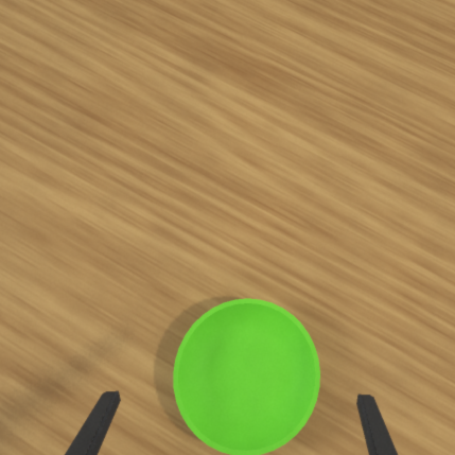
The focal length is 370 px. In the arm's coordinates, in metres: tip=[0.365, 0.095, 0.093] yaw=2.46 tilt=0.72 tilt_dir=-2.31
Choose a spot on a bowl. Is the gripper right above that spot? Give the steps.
Bowl: at (246, 377)
Going straight down, the gripper lands at: (244, 363)
Error right in the image ≈ 0.002 m
Error up in the image ≈ -0.009 m
Image right, in the arm's axes = (cos(yaw), sin(yaw)) = (cos(2.46), sin(2.46)) = (-0.777, 0.630)
Image up, in the arm's axes = (-sin(yaw), cos(yaw)) = (-0.630, -0.777)
Move = error right × image right + error up × image up = 0.002 × (-0.777, 0.630) + (-0.009) × (-0.630, -0.777) = (0.004, 0.008) m
New position = tip + move = (0.365, 0.095) + (0.004, 0.008) = (0.369, 0.103) m
Distance to move = √(0.004² + 0.008²) = 0.009 m
Lined up (within 0.02 m)? 0.009 < 0.02, so yes
